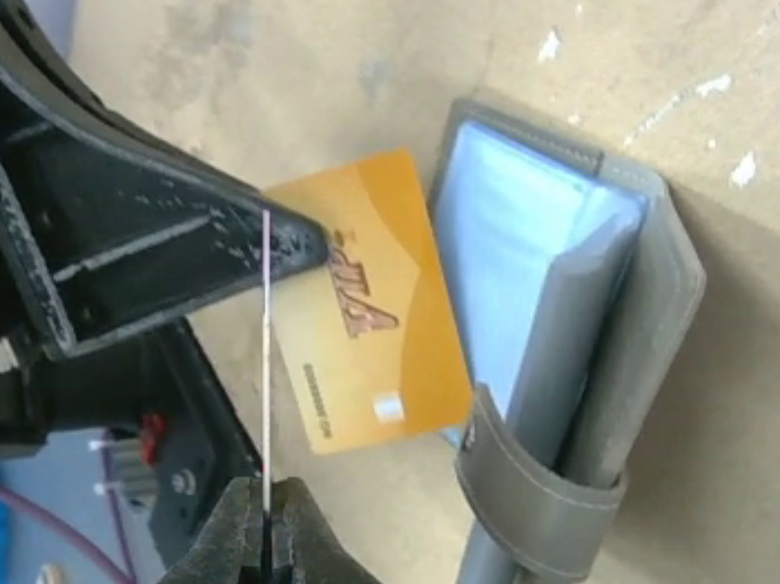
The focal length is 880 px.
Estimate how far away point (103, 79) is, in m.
0.559
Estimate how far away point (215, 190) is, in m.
0.250
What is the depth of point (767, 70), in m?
0.190
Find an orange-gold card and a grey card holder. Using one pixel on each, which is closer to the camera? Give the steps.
Orange-gold card: pixel (366, 333), depth ~ 26.8 cm
Grey card holder: pixel (540, 516), depth ~ 17.1 cm
Comparison: 17.1 < 26.8
Answer: grey card holder
